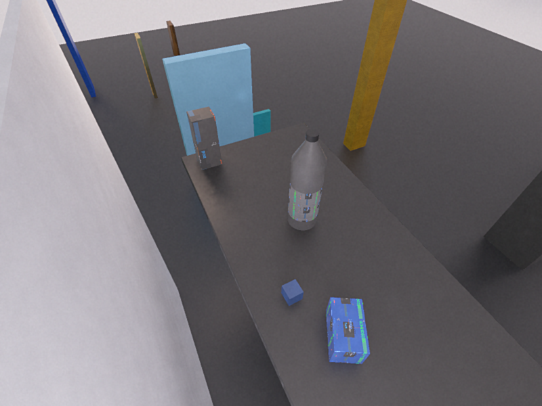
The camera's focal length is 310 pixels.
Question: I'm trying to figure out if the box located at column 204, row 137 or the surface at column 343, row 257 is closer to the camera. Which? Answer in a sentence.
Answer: I'd say the surface at column 343, row 257.

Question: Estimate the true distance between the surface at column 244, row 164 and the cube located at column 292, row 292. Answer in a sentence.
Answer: I'd say 0.529 metres.

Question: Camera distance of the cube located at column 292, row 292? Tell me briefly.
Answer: Depth: 0.733 metres.

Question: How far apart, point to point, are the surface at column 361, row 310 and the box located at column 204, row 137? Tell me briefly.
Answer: Roughly 0.683 metres.

